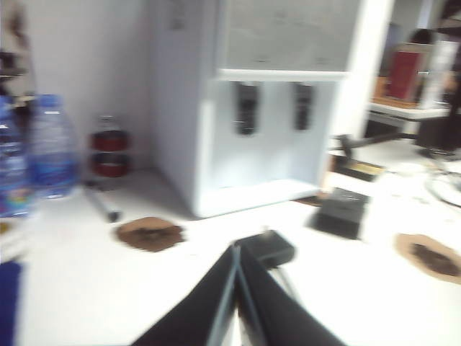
The physical width of the sponge comes out to 0.061 m.
Looking at the sponge and the box, the camera sits closer to the box.
